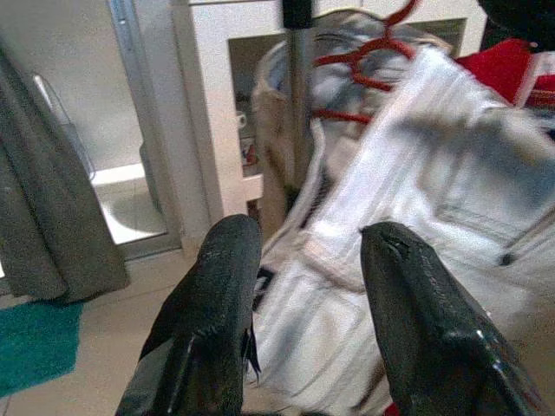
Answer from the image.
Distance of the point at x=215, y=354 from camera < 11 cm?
yes
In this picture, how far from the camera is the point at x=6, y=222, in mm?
922
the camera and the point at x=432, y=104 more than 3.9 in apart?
yes
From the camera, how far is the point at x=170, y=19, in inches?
37.5
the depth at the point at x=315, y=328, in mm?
217
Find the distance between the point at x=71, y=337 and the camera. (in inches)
42.4
